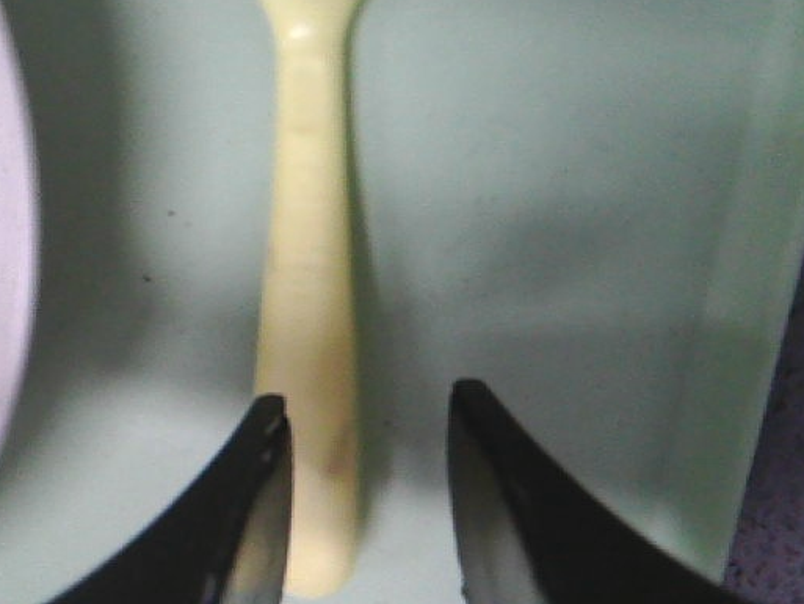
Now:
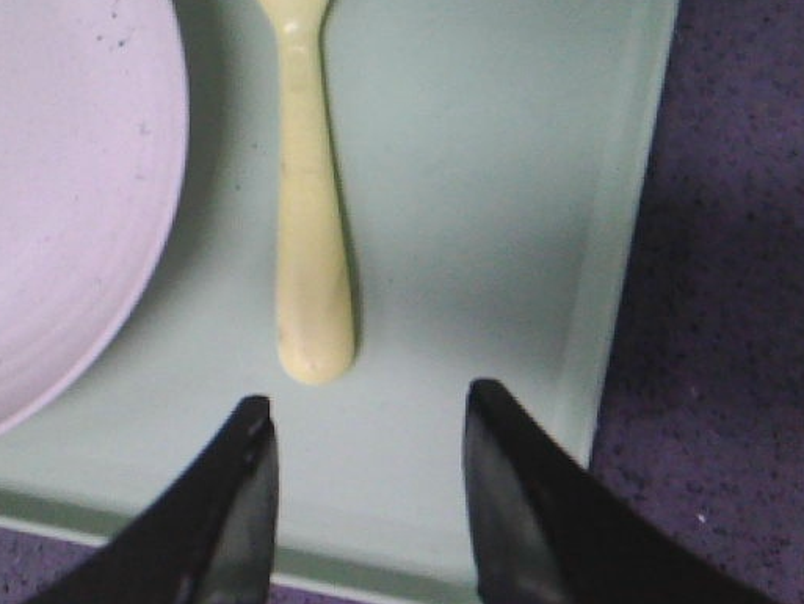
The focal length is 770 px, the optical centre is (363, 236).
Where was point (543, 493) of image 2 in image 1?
on the gripper
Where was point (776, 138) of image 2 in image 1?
out of view
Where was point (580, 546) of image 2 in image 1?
on the gripper
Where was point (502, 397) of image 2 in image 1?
on the gripper
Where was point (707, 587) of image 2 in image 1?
on the gripper
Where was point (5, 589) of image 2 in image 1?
out of view
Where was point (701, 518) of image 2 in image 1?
out of view
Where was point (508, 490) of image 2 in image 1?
on the gripper
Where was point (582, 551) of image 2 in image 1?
on the gripper
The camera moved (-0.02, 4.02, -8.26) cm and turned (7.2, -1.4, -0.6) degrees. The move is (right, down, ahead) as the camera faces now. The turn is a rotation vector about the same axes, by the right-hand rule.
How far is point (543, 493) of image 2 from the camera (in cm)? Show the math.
Same point in image 1: it moves with the camera, so can't triangulate
Depth ~ 8.2 cm
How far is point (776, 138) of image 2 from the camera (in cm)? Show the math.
Same point in image 1: out of view, so can't triangulate
Depth ~ 21.9 cm
